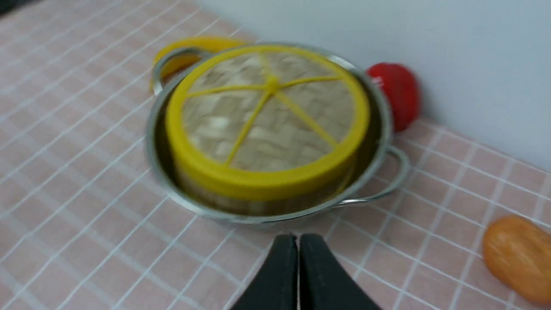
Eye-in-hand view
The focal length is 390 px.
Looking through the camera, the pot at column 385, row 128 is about 36.6 cm away.
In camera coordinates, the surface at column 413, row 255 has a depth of 37.2 cm.
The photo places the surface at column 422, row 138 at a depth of 47.1 cm.
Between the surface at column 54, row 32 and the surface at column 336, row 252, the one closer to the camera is the surface at column 336, row 252.
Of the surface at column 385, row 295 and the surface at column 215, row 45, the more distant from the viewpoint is the surface at column 215, row 45.
